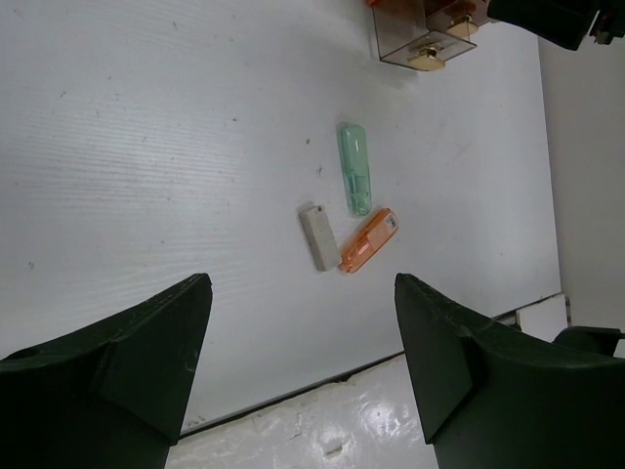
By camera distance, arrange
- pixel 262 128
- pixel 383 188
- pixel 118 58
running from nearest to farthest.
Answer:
pixel 118 58, pixel 262 128, pixel 383 188

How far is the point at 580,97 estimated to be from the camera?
66.5 centimetres

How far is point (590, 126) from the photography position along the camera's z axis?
25.88 inches

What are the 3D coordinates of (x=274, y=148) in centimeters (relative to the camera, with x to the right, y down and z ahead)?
(-3.3, -7.5, 31.1)

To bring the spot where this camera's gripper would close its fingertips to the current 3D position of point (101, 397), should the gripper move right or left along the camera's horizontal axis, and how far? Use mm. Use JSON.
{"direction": "left", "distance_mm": 36}

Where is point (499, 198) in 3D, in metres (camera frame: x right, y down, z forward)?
(0.270, -0.060, 0.557)

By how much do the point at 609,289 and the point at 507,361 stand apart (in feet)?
2.482

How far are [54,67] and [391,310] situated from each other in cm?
33.3

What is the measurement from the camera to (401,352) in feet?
1.309

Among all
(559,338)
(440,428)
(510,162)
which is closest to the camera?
(440,428)

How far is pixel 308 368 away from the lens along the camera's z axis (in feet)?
1.047

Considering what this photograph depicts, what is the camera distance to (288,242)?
1.030 ft

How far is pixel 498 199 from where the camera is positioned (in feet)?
1.827

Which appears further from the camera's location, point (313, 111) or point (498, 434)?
point (313, 111)

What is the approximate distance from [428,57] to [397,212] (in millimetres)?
159

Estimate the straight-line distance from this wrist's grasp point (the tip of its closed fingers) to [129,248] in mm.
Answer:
141

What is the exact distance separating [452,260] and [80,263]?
15.52 inches

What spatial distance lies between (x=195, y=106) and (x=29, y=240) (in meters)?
0.135

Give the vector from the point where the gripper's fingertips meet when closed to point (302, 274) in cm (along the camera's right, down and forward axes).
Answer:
(-0.5, 1.2, 17.2)

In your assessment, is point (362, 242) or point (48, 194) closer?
point (48, 194)

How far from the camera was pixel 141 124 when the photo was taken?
0.246 metres

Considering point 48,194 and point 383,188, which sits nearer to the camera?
point 48,194

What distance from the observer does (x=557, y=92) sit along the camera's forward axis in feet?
2.265

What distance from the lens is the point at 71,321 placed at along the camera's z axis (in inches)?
8.47

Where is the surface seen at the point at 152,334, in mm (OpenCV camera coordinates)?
(-42, 24, 97)

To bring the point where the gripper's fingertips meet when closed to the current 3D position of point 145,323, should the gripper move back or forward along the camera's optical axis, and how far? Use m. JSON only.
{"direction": "back", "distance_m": 0.056}

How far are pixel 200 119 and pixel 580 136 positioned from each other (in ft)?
2.246
